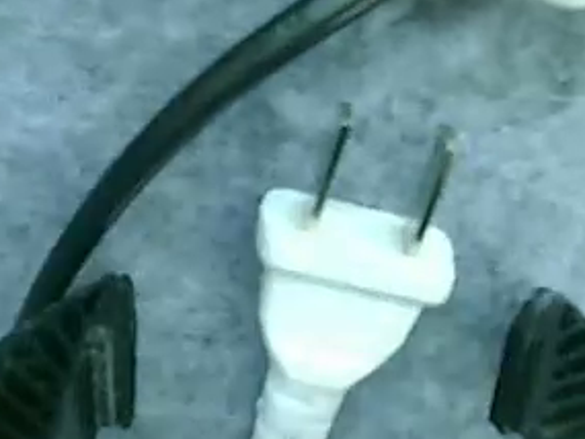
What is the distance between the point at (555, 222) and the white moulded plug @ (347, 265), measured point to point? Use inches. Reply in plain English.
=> ~1.1 inches
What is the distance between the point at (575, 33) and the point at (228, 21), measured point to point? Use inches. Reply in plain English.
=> ~1.7 inches
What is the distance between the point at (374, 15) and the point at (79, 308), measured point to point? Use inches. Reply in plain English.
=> ~2.0 inches
